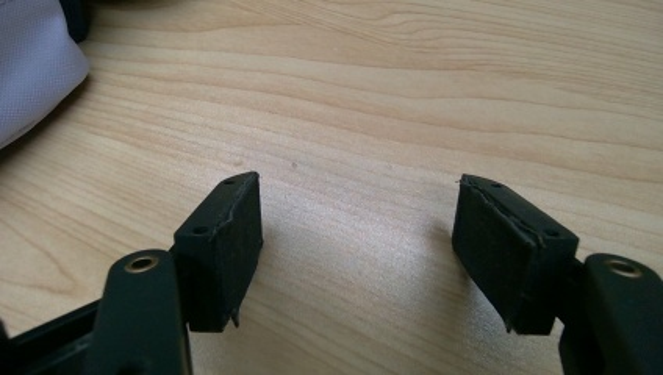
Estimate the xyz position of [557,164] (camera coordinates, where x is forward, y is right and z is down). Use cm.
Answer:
(12.1, 8.1, -0.8)

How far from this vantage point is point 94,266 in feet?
0.34

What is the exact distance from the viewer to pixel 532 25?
0.16 metres

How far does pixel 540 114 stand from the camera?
0.434ft

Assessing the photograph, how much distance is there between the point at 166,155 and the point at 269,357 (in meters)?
0.08

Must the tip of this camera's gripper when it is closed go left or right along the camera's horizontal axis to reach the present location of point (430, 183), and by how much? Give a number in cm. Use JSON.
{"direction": "right", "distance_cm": 2.6}

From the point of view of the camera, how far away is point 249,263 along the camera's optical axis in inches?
3.24

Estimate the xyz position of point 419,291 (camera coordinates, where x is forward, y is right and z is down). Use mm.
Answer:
(99, 26, 31)

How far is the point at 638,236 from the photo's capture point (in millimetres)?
108

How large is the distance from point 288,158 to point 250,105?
0.03 meters

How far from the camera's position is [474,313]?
0.10 meters

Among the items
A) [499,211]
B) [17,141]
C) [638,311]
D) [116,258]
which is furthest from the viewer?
[17,141]

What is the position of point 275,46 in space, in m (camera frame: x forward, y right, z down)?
(0.150, -0.024, -0.063)

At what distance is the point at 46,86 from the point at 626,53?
0.23 meters

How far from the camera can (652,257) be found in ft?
0.34

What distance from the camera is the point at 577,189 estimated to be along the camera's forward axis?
116mm

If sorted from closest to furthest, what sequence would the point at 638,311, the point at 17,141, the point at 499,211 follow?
the point at 638,311 → the point at 499,211 → the point at 17,141

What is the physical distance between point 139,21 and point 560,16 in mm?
200

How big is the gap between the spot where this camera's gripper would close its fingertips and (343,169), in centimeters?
1.5

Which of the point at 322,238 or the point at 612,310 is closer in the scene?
the point at 612,310

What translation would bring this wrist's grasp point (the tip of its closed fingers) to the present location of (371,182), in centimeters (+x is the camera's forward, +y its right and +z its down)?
(0.5, 0.5, -0.8)

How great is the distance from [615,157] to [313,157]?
110 millimetres

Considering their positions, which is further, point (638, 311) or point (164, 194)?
point (164, 194)

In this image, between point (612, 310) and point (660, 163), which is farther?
point (660, 163)

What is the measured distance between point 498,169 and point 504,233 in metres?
0.06

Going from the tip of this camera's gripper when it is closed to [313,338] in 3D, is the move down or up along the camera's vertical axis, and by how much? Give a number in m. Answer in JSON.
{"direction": "down", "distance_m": 0.035}

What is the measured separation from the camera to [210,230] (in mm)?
64
